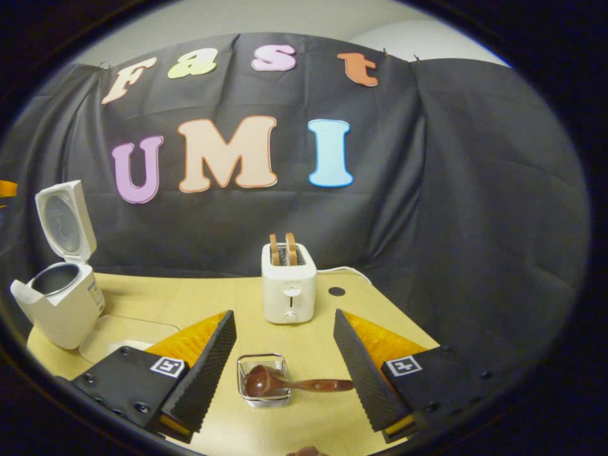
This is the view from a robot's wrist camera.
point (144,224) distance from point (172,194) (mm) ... 192
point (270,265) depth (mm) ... 435
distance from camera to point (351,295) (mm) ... 578
